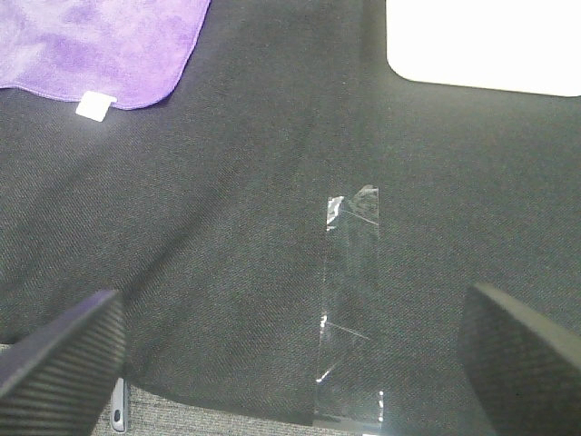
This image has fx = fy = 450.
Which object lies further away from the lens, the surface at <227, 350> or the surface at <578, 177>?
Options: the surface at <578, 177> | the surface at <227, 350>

the surface at <578, 177>

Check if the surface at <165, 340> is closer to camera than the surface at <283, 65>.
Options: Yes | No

Yes

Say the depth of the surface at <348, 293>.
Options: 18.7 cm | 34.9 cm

34.9 cm

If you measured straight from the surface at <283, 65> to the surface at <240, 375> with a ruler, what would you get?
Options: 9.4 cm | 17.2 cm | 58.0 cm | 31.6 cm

31.6 cm

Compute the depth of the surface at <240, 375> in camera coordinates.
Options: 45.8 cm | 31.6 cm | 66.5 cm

31.6 cm

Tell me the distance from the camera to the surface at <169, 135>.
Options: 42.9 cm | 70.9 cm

42.9 cm

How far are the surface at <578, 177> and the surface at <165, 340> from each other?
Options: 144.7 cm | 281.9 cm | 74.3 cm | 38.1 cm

38.1 cm

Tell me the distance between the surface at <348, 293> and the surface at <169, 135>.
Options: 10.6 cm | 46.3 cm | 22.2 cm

22.2 cm

